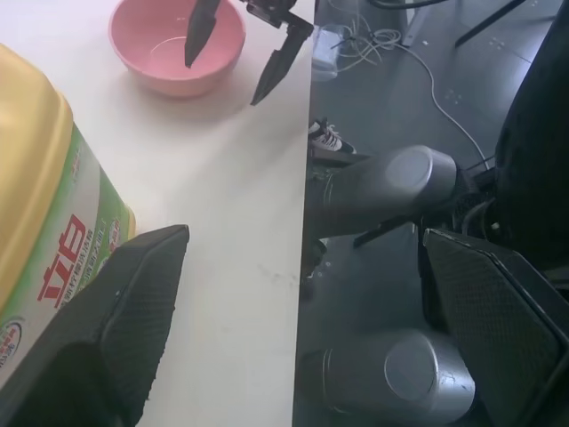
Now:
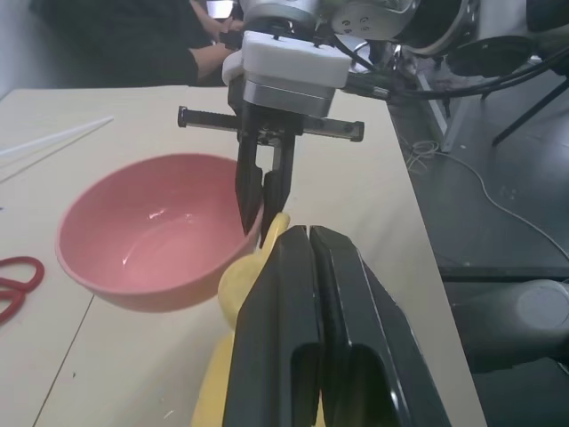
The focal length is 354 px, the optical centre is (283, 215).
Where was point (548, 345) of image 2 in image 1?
[403, 203]
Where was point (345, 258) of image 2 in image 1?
on the gripper
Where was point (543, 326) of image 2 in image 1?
[403, 186]
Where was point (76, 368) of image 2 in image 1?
out of view
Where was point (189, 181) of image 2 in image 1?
out of view
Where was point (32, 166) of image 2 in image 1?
out of view
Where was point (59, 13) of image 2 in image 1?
out of view
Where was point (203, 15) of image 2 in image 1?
out of view
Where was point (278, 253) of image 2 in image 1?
on the gripper
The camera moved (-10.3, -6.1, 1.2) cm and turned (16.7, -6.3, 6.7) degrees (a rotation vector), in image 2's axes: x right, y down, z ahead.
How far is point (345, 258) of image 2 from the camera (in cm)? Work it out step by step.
Match in image 1: it moves with the camera, so can't triangulate
Estimated depth ≈ 7.3 cm
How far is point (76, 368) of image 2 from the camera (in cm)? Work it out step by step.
Match in image 1: out of view, so can't triangulate
Estimated depth ≈ 33.2 cm
